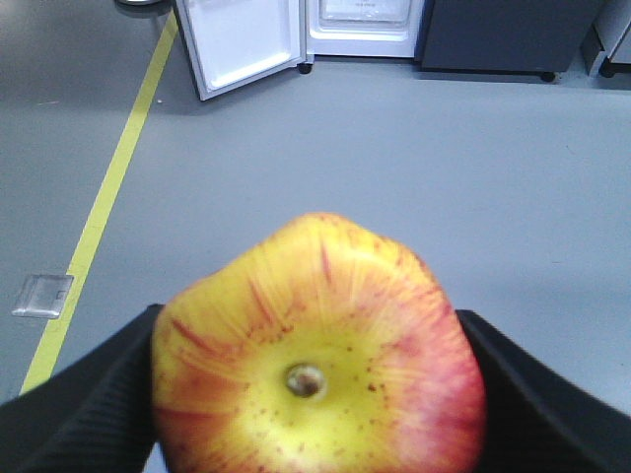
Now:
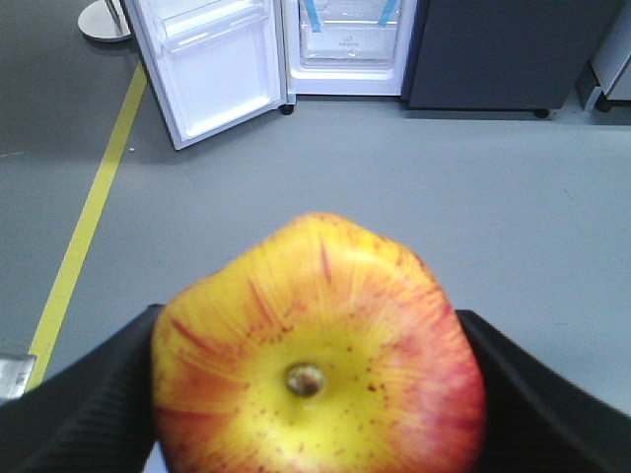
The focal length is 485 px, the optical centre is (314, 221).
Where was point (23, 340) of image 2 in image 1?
[61, 262]
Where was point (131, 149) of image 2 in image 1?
[159, 101]
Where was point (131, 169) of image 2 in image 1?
[159, 120]
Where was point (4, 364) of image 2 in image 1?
[44, 283]
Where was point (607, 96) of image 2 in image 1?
[611, 59]
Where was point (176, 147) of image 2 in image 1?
[202, 97]
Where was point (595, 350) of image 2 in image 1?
[588, 286]
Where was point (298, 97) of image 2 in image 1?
[316, 57]
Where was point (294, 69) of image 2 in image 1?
[313, 29]
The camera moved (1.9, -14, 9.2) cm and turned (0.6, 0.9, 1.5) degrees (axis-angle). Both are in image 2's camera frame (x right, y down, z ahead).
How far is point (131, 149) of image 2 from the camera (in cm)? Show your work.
Same point in image 1: (159, 101)
Lens distortion: small
Without the rotation = (159, 101) rotated by (-0.6, -0.9, -1.5) degrees = (148, 110)
Shift in y = 110 − 149 = -39 px
Pixels from centre = 110 − 221 = -111 px
Depth = (focal length × move down − pixels from centre × move ahead) ÷ shift = (485 × (-14) − (-111) × 9.2) ÷ (-39) = (-6790 − (-1021.2)) ÷ (-39) = -5768.8 ÷ (-39) = 147.9 cm
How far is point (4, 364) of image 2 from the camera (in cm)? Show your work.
Same point in image 1: (44, 283)
Lens distortion: small
Without the rotation = (44, 283) rotated by (-0.6, -0.9, -1.5) degrees = (35, 296)
Shift in y = 296 − 364 = -68 px
Pixels from centre = 296 − 221 = 75 px
Depth = (focal length × move down − pixels from centre × move ahead) ÷ shift = (485 × (-14) − 75 × 9.2) ÷ (-68) = (-6790 − 690) ÷ (-68) = -7480 ÷ (-68) = 110.0 cm
